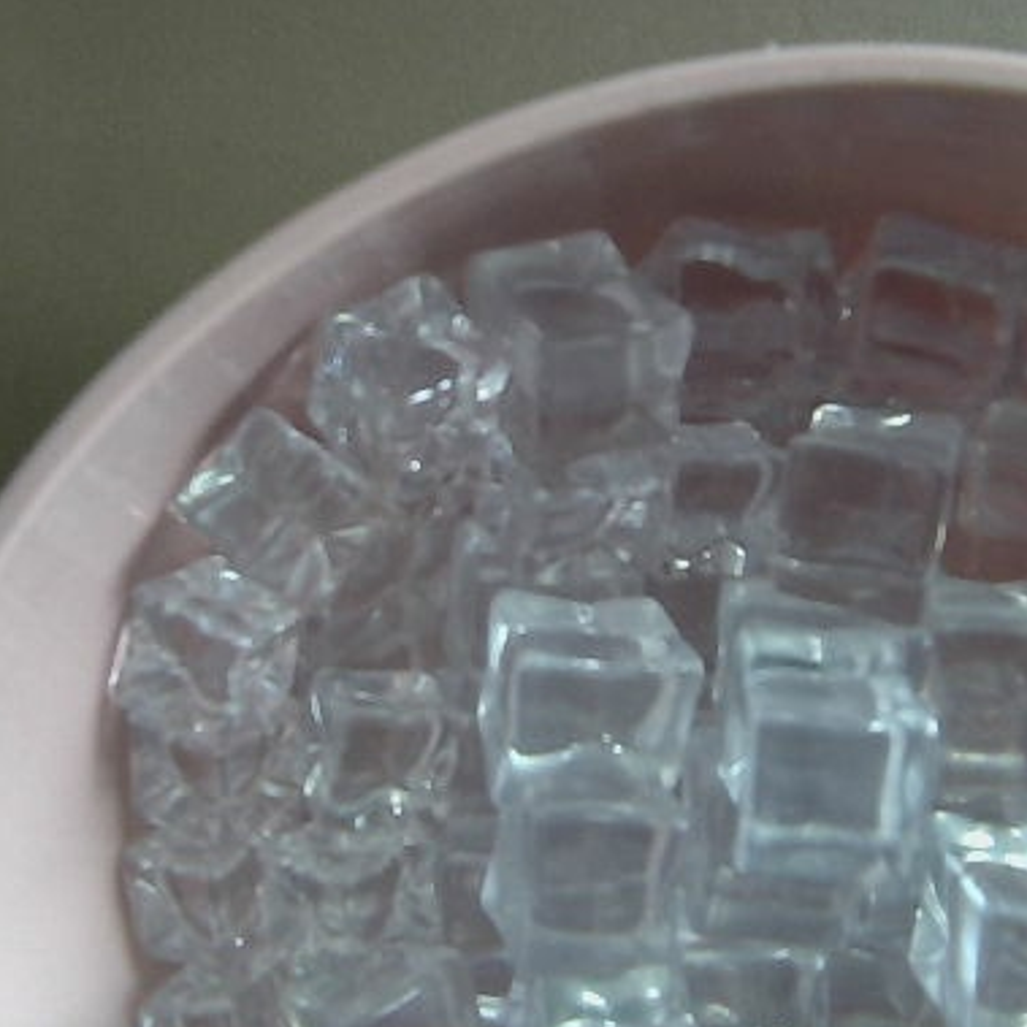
[request] Could you tell me the width of the ice at pixel (594, 342)?
[reply] Probably around 0.024 m.
[request] Compute the depth of the ice at pixel (594, 342) in camera coordinates.
[reply] The camera is 0.162 m from the ice at pixel (594, 342).
